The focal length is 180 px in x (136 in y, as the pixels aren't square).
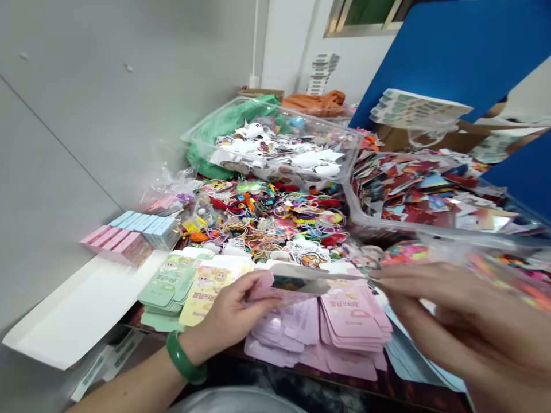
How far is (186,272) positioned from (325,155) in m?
0.54

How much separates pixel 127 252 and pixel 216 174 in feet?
1.41

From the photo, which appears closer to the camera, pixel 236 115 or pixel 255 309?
pixel 255 309

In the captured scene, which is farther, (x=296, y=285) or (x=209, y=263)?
(x=209, y=263)

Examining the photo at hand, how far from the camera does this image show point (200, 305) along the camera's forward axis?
10.58 inches

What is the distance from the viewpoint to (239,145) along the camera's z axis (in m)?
0.58

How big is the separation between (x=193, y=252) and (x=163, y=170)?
0.37 meters

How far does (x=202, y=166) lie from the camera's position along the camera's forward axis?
626mm

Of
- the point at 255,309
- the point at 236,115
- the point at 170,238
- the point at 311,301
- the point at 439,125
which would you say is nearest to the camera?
the point at 255,309

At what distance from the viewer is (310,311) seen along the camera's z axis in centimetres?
29.6

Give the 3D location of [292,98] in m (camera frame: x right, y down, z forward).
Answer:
(0.114, -1.103, 1.498)

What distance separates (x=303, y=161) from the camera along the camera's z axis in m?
0.53

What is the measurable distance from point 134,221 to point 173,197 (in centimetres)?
14.6

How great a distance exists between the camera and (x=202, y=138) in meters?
0.51

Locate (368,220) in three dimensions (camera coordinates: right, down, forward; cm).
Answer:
(18.7, 4.0, 43.5)

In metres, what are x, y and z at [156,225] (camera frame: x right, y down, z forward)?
(-0.265, 0.055, 0.354)

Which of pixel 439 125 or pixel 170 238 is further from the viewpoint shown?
pixel 439 125

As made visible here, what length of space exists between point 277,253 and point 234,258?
0.314 feet

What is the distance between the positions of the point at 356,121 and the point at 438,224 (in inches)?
38.62

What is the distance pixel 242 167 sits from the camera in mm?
541

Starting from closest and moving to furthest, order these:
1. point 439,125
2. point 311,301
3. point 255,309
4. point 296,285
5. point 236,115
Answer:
point 255,309 → point 296,285 → point 311,301 → point 236,115 → point 439,125

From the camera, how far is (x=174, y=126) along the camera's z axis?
3.639 feet

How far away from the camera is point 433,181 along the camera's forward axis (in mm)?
531
